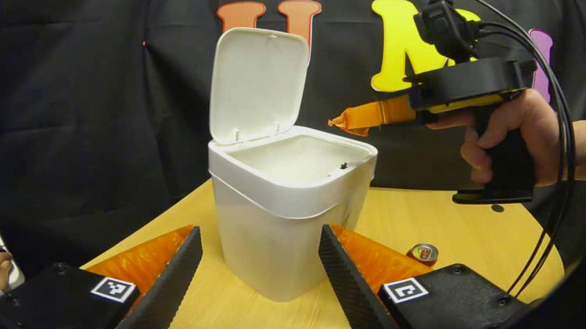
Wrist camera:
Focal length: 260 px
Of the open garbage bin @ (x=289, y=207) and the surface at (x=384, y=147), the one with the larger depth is the surface at (x=384, y=147).
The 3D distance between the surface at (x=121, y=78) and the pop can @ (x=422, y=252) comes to 91.0 centimetres.
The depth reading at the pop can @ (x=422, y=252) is 35.8 centimetres.
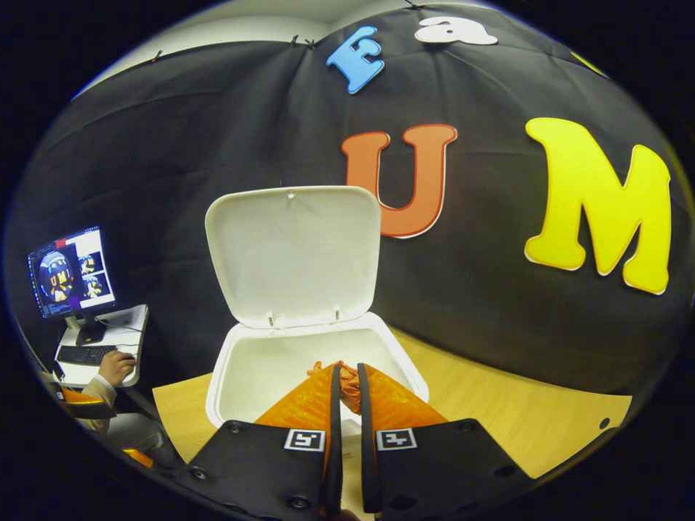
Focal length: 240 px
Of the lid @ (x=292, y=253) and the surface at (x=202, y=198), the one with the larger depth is the surface at (x=202, y=198).
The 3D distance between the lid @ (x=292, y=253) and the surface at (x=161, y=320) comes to 91.9 centimetres.
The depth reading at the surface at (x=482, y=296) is 40.6 centimetres.
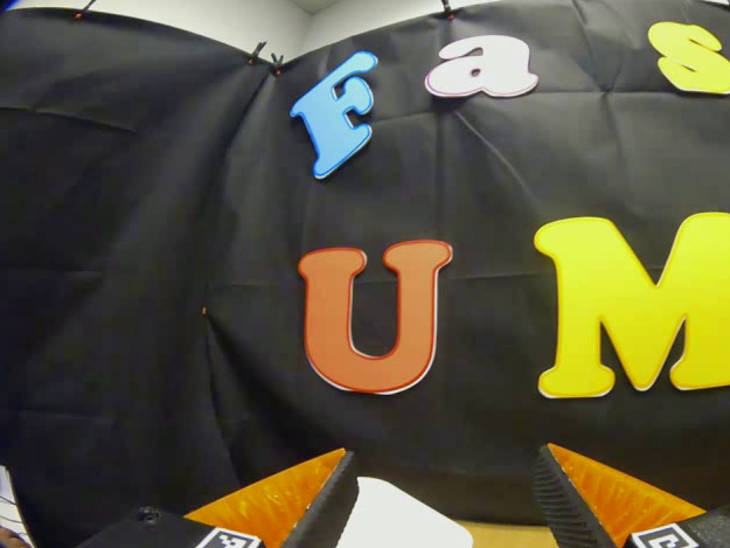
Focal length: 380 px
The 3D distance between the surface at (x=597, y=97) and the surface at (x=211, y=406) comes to 104.8 centimetres.
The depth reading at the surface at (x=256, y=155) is 86.3 centimetres.
